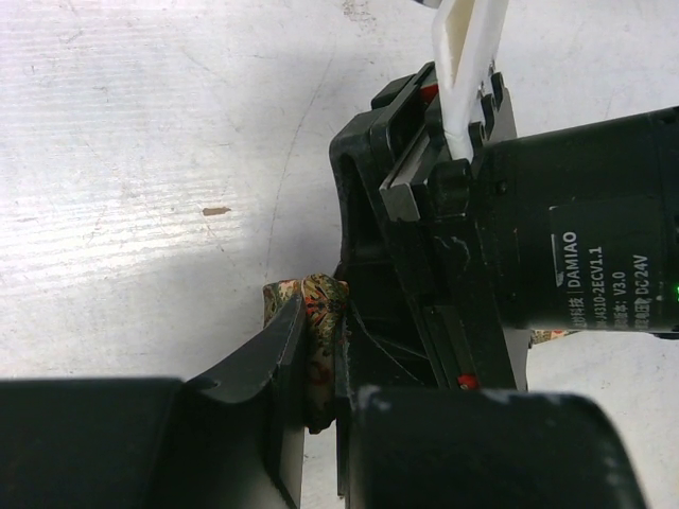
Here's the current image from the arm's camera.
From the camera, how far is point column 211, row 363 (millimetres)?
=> I'd say 194 mm.
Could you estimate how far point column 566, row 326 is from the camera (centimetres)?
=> Close to 11.1 cm.
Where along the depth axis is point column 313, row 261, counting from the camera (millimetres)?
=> 210 mm or so.
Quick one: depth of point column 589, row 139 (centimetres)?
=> Approximately 9.8 cm.
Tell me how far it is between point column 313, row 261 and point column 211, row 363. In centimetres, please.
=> Estimated: 6.8 cm.
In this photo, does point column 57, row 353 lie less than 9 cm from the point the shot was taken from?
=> Nope.
